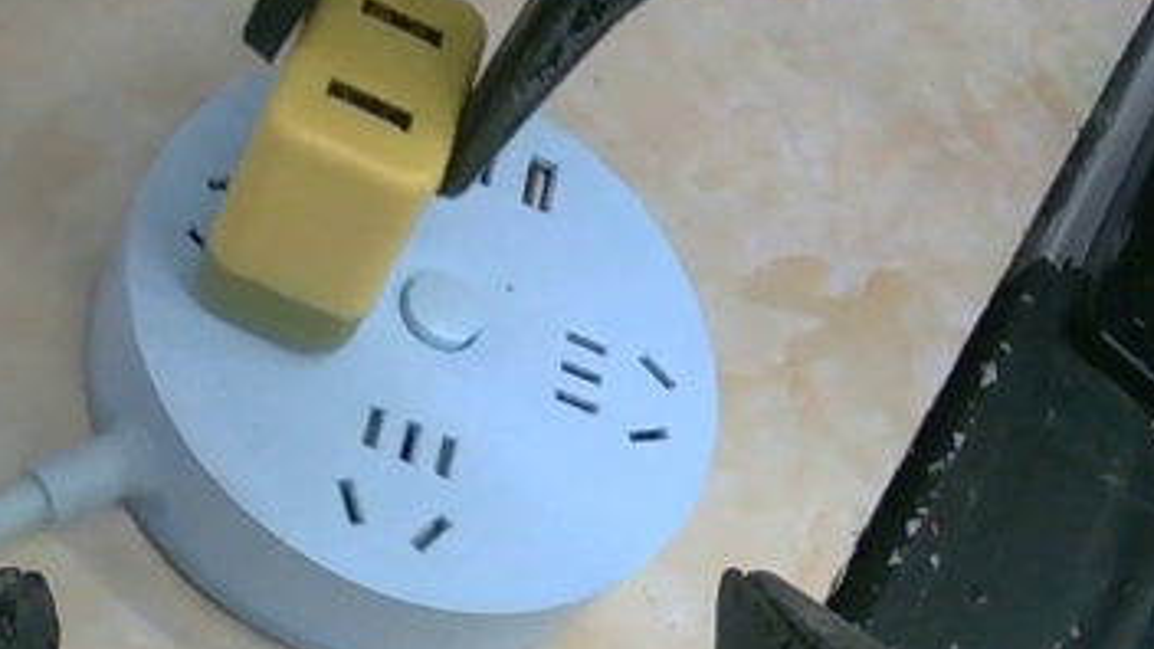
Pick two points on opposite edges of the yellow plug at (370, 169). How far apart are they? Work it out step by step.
True size: about 2.5 cm
Edge pixels: (259, 122), (431, 195)
Size in pixels = sqrt((431 - 259)^2 + (195 - 122)^2) = 187 px
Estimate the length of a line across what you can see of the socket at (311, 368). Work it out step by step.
True size: about 10.8 cm
Edge pixels: (94, 331), (714, 439)
Size in pixels = sqrt((714 - 94)^2 + (439 - 331)^2) = 629 px
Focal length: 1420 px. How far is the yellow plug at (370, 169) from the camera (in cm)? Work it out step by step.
Depth = focal length * true size / size in pixels = 1420 * 2.5 / 187 = 19.0 cm
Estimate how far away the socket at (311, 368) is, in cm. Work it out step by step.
Depth = focal length * true size / size in pixels = 1420 * 10.8 / 629 = 24.4 cm
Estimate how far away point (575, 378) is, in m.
0.244
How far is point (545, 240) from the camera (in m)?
0.255
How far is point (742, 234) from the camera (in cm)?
32.1
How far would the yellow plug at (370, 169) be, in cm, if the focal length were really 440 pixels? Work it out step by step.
Depth = focal length * true size / size in pixels = 440 * 2.5 / 187 = 5.9 cm
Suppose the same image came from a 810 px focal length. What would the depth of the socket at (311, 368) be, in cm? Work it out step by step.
Depth = focal length * true size / size in pixels = 810 * 10.8 / 629 = 13.9 cm
